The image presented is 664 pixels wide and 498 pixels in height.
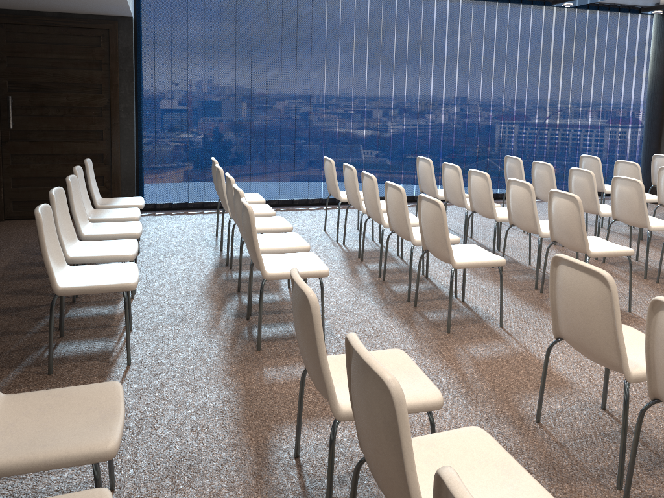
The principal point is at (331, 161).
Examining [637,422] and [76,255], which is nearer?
[637,422]

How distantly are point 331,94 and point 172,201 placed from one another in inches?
102

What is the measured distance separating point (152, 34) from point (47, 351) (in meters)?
4.69

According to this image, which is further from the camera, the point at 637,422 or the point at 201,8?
the point at 201,8

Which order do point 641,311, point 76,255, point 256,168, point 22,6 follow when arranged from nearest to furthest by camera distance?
point 76,255, point 641,311, point 22,6, point 256,168

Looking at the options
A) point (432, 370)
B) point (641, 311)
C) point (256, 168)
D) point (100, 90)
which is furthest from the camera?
point (256, 168)

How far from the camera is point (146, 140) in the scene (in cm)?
729

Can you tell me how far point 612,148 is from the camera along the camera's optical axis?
31.0ft

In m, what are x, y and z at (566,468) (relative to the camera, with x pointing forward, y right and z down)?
(2.45, 1.01, 1.33)

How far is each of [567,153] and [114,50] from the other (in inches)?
274

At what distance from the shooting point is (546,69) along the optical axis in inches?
351

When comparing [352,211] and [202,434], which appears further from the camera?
[352,211]

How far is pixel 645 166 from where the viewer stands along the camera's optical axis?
30.1ft

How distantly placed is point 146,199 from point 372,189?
144 inches

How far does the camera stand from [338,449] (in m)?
2.55

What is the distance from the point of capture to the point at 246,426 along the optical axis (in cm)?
270

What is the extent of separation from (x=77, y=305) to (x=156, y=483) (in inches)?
86.8

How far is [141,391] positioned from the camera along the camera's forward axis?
299cm

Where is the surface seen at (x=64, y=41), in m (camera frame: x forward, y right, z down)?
(6.72, -3.16, -1.41)

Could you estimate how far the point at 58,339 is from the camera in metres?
3.59

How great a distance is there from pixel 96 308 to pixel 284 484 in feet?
7.74

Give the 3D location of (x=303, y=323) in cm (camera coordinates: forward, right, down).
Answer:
(205, -10, 59)

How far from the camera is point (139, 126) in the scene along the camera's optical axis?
723cm
